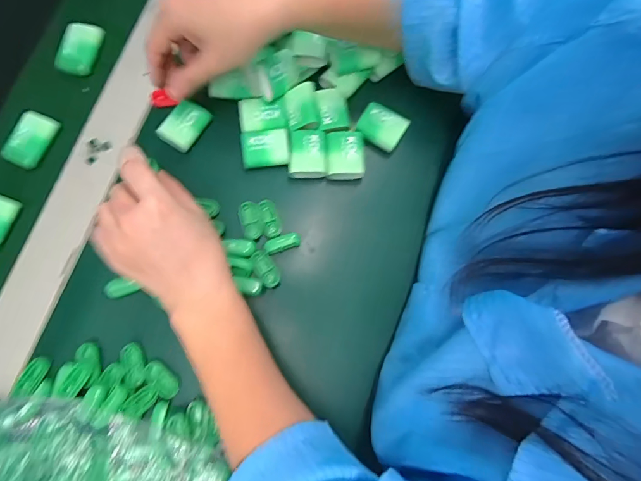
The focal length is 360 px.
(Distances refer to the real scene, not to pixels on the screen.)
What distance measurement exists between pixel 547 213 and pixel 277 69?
245 mm

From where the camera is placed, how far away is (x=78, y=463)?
0.825 ft

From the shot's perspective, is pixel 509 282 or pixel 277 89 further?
pixel 277 89

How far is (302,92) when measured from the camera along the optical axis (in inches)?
13.41

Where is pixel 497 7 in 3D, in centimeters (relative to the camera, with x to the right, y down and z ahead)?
(12.4, -16.6, 27.2)

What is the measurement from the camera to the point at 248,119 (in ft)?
1.12

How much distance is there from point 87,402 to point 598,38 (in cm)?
41.3

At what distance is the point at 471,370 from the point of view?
0.23 metres

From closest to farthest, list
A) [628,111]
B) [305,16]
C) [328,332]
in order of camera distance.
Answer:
[628,111], [305,16], [328,332]

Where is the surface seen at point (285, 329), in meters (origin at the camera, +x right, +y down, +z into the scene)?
(-0.034, 0.083, 0.337)

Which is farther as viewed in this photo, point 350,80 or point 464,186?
point 350,80

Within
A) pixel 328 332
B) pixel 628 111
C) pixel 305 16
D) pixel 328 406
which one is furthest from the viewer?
pixel 328 332

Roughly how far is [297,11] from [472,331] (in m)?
0.25

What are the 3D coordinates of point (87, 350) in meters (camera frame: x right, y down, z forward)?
(-0.200, 0.094, 0.291)

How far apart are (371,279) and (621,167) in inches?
7.73

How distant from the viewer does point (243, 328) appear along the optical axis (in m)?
0.26

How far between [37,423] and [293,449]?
0.647 feet

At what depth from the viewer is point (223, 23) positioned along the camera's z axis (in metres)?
0.26

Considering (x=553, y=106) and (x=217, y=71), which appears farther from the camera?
(x=217, y=71)

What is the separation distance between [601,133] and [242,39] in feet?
0.79

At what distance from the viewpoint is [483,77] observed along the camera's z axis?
0.29 meters

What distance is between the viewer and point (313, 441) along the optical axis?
0.24 meters

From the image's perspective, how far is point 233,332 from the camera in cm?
25.7
